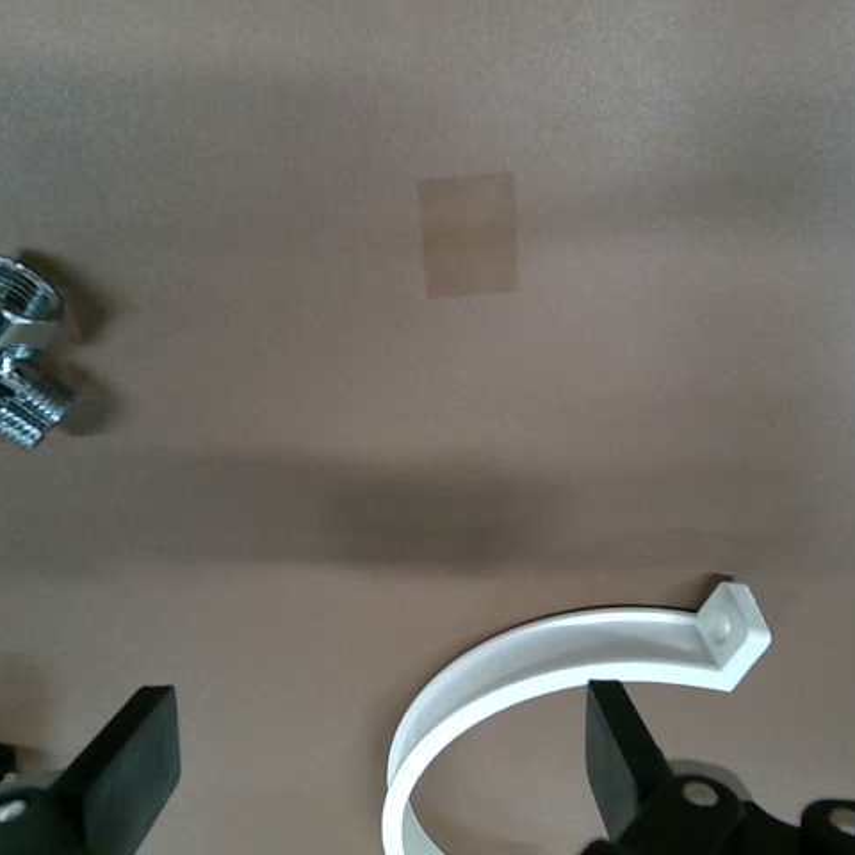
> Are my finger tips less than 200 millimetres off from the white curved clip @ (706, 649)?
yes
